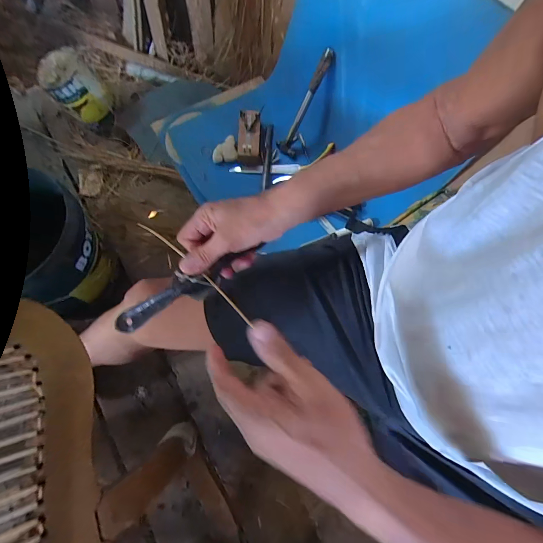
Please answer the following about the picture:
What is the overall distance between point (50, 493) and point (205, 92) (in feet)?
3.853

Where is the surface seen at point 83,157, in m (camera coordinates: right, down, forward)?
(-0.662, -0.402, 1.059)

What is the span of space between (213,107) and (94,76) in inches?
20.42

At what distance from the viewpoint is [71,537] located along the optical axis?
0.275m

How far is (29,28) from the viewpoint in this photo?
1.421 metres

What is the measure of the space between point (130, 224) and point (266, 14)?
0.706 metres

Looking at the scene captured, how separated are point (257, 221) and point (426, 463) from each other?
1.056 ft

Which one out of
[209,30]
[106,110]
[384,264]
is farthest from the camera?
[209,30]

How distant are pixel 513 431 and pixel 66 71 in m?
1.339

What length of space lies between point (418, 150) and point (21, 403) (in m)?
0.483

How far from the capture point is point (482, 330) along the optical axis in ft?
0.671

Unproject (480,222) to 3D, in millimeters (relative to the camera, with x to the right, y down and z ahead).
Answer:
(149, -35, 215)

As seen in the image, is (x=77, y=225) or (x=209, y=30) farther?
(x=209, y=30)

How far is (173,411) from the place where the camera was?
786 mm

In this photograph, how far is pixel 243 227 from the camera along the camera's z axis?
0.330 m

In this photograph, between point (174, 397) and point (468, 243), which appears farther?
point (174, 397)

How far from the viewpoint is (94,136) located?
1.099m

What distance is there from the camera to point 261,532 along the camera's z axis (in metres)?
0.654

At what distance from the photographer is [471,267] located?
221mm

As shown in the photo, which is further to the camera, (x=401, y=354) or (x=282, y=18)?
(x=282, y=18)

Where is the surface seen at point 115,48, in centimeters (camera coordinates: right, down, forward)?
(-65.9, -94.5, 127.3)

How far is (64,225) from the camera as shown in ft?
2.067

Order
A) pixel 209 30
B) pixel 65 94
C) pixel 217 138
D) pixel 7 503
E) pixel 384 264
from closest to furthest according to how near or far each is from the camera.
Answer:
pixel 7 503 → pixel 384 264 → pixel 217 138 → pixel 65 94 → pixel 209 30
